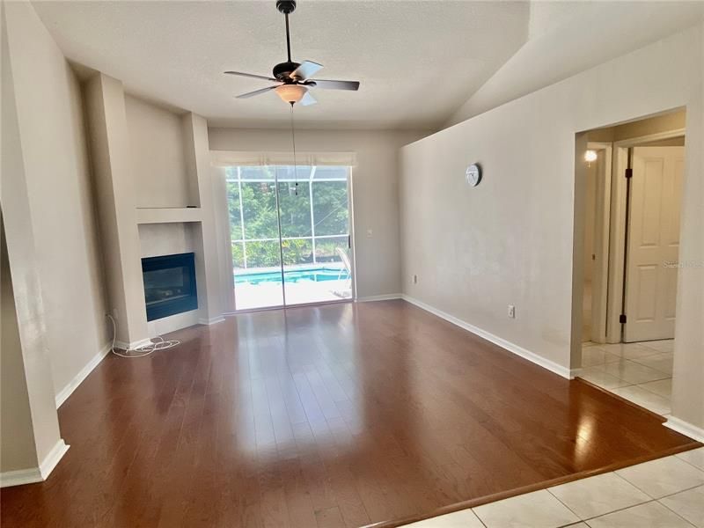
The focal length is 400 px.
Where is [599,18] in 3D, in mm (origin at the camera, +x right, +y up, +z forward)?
(1981, 1960, 3168)

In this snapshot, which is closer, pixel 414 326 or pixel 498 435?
pixel 498 435

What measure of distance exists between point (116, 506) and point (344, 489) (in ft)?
3.70

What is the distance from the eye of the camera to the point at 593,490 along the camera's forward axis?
1962mm

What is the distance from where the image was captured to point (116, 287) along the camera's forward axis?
4246 millimetres

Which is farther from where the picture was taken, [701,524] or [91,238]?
[91,238]

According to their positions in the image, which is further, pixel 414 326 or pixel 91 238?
pixel 414 326

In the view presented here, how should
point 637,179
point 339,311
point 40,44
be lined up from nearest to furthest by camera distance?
point 40,44 < point 637,179 < point 339,311

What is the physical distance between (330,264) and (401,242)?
4.01 feet

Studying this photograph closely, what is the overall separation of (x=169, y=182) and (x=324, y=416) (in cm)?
372

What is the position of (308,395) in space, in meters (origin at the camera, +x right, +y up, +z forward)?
(-0.34, -1.03, 3.11)

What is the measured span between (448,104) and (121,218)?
4.27 m

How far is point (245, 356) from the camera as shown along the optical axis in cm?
406

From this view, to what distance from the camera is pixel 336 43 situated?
12.1 ft

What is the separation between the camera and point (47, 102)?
322cm

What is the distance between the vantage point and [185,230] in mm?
5305

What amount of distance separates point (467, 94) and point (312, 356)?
3.81 metres

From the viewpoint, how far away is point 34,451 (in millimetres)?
2152

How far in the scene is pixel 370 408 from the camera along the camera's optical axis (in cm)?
287

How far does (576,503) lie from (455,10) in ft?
12.0

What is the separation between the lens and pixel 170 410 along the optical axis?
2932 millimetres

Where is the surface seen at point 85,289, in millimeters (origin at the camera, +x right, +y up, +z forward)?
(-2544, -240, 3785)

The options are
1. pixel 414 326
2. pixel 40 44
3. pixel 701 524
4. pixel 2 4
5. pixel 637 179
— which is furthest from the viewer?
pixel 414 326
